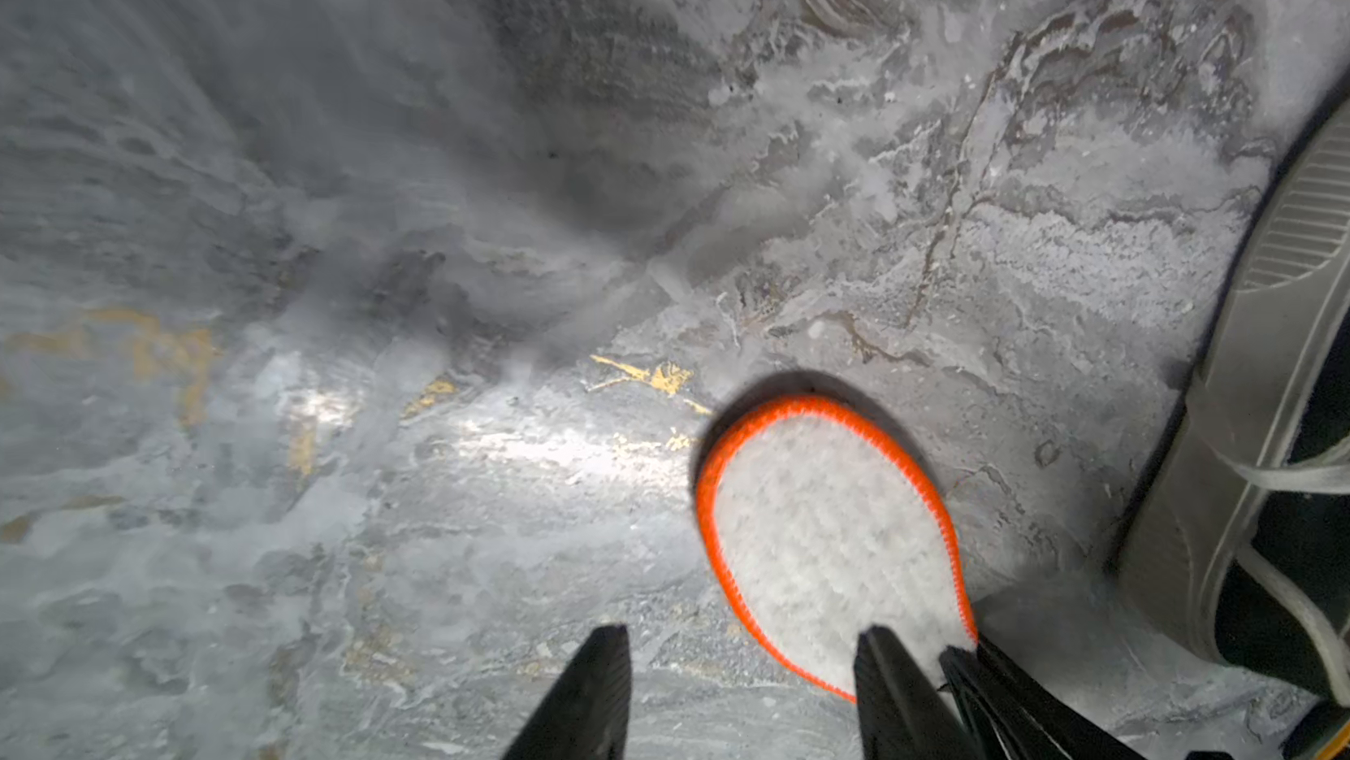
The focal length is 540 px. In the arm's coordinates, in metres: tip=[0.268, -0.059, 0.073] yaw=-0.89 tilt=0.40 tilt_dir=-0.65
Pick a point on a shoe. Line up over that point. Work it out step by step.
Shoe: pixel (1345, 482)
Spot straight below the gripper: (655, 461)
Offset right in the image ≈ 0.213 m
Offset up in the image ≈ -0.021 m
Image right, in the arm's axes = (cos(yaw), sin(yaw)) = (cos(-0.89), sin(-0.89)) = (0.629, -0.777)
Image up, in the arm's axes = (-sin(yaw), cos(yaw)) = (0.777, 0.629)
Move = offset right × image right + offset up × image up = 0.213 × (0.629, -0.777) + (-0.021) × (0.777, 0.629) = (0.118, -0.179) m
Goal = tip + move = (0.268, -0.059) + (0.118, -0.179) = (0.386, -0.238) m
Length of the move = √(0.118² + (-0.179)²) = 0.214 m
Lined up already (within 0.02 m)? 0.214 ≥ 0.02, so no
